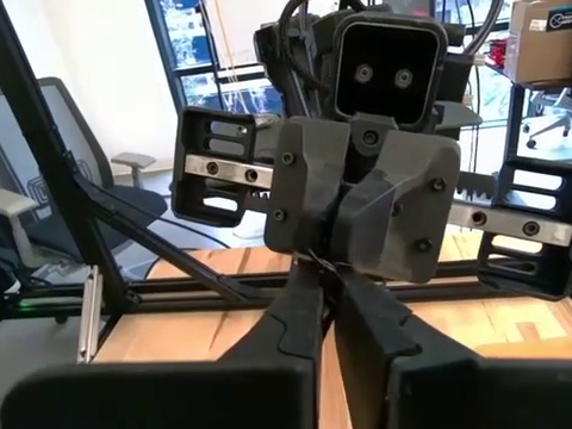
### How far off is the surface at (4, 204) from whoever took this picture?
around 1.395 metres

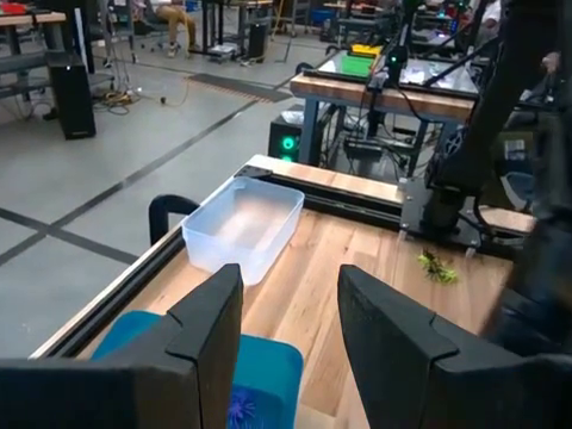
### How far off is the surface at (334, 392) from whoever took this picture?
around 0.404 metres

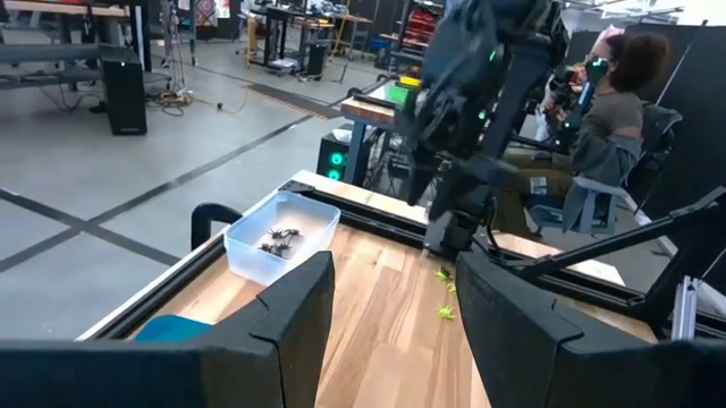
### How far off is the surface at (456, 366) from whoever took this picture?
around 0.489 metres

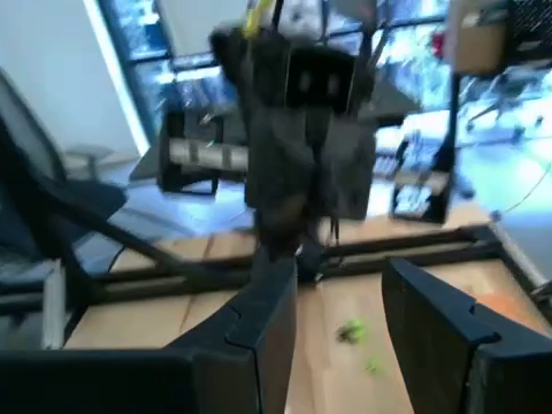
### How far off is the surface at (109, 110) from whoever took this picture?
around 3.368 metres

